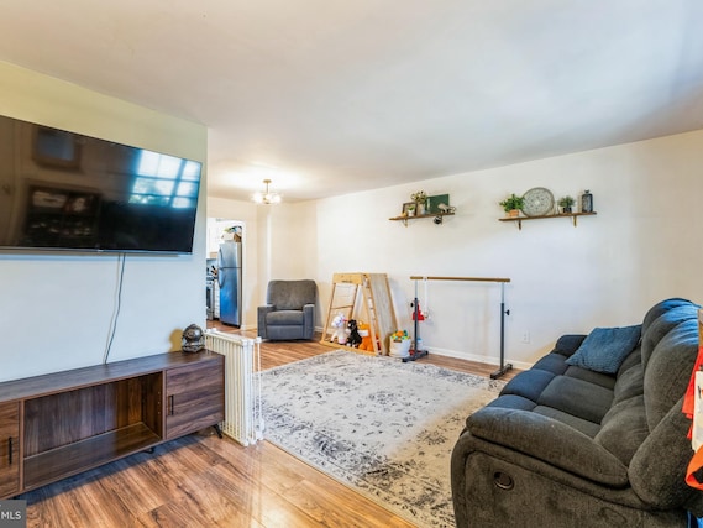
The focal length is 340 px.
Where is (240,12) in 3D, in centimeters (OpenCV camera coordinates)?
(-51, -114, 154)

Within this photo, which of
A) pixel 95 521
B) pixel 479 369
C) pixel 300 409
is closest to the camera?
pixel 95 521

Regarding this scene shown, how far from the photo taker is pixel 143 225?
88.7 inches

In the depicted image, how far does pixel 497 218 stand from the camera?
4169 mm

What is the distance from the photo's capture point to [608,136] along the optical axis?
3198 mm

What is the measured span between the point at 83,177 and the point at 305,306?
12.4ft

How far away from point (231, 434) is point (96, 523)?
0.89m

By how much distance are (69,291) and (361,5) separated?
2.29m

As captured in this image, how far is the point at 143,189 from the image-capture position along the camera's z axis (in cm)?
222

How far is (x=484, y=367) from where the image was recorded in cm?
407

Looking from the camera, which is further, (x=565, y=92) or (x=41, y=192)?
(x=565, y=92)

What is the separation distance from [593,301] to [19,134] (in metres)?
4.71

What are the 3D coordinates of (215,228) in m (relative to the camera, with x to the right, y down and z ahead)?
(-3.04, -0.79, 7.48)

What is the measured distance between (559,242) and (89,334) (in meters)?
4.28

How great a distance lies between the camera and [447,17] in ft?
5.32

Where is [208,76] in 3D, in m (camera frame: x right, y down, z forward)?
(-0.87, -1.14, 2.04)

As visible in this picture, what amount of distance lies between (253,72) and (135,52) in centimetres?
62

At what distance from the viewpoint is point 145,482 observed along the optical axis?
188cm

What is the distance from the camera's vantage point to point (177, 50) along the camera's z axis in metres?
1.78

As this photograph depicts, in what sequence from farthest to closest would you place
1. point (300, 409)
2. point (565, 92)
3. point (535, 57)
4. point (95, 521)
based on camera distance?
point (300, 409)
point (565, 92)
point (535, 57)
point (95, 521)

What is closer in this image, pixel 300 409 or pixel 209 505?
pixel 209 505

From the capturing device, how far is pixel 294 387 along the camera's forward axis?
334cm

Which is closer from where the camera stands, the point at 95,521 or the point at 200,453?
the point at 95,521
